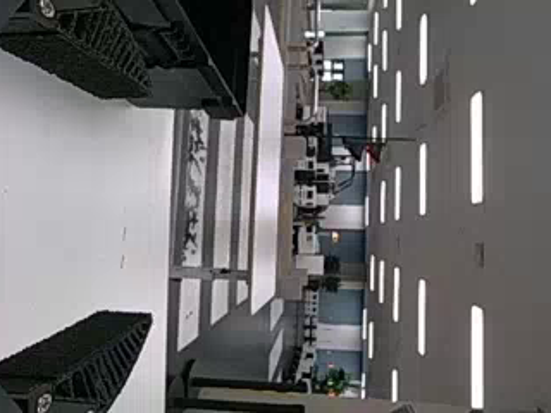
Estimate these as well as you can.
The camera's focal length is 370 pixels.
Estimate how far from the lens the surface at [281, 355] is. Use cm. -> It's roughly 867.3 cm from the lens.
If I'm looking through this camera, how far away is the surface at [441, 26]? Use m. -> Its depth is about 5.727 m.
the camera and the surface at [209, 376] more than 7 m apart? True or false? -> false
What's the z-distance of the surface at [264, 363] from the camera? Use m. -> The depth is 6.275 m.
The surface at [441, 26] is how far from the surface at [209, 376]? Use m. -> Around 5.913 m.
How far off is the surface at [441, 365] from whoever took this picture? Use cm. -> Roughly 523.3 cm from the viewpoint.
